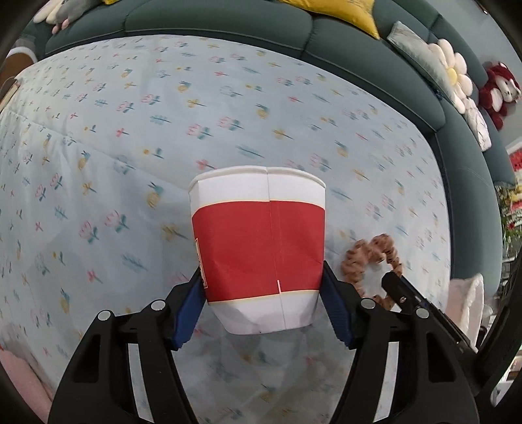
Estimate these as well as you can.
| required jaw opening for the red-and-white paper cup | 6.8 cm |
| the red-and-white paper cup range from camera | 10.0 cm |
